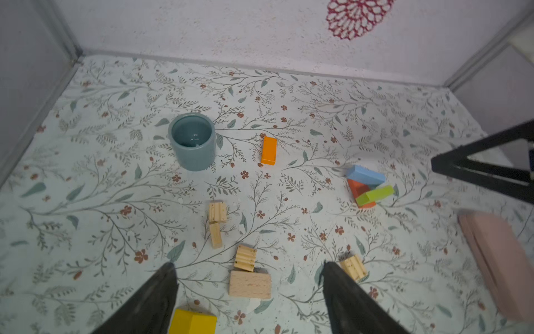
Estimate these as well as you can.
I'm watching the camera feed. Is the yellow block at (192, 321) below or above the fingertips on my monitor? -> In the 2D image, the yellow block at (192, 321) is below the fingertips.
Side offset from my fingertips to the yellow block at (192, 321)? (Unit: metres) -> 0.069 metres left.
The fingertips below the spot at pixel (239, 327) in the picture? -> No.
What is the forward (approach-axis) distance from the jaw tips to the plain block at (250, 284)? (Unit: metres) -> Approx. 0.105 metres.
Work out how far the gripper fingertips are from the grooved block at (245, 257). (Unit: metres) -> Approximately 0.205 metres.
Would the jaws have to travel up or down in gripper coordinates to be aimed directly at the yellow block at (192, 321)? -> Move down.
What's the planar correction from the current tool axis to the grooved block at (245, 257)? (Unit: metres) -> Move 0.007 metres left and 0.156 metres down.
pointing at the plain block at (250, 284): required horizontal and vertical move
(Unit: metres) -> Adjust 0.001 metres right and 0.174 metres down.
